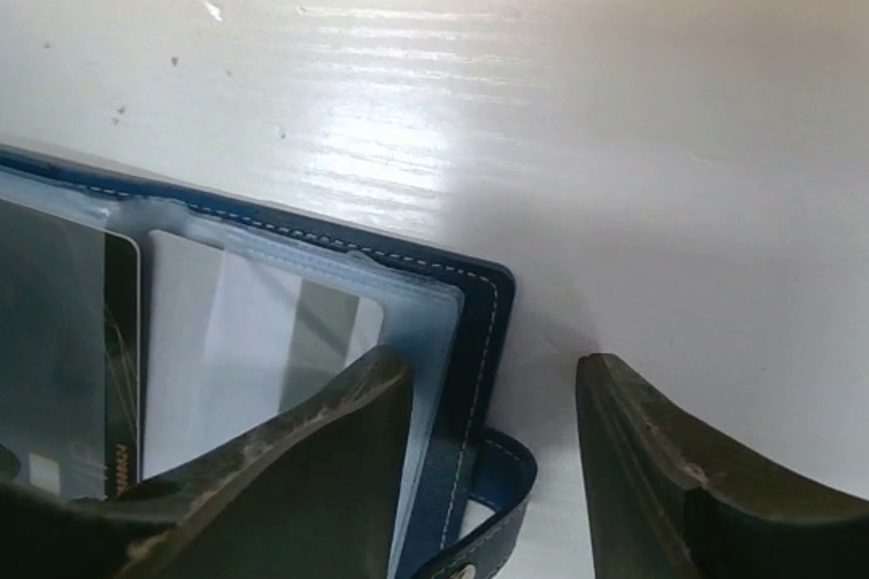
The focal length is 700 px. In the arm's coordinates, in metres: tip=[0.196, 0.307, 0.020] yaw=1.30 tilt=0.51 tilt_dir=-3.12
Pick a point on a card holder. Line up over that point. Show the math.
Card holder: at (434, 297)
Going straight down, the gripper lands at: (493, 357)
Gap right in the image ≈ -0.013 m
Gap up in the image ≈ 0.013 m
Image right, in the arm's axes = (cos(yaw), sin(yaw)) = (cos(1.30), sin(1.30)) = (0.267, 0.964)
Image up, in the arm's axes = (-sin(yaw), cos(yaw)) = (-0.964, 0.267)
Move = gap right × image right + gap up × image up = -0.013 × (0.267, 0.964) + 0.013 × (-0.964, 0.267) = (-0.016, -0.009) m
New position = tip + move = (0.196, 0.307) + (-0.016, -0.009) = (0.180, 0.298) m
Distance to move = √((-0.016)² + (-0.009)²) = 0.018 m
Lined up to begin with (within 0.02 m)? 0.018 < 0.02, so yes
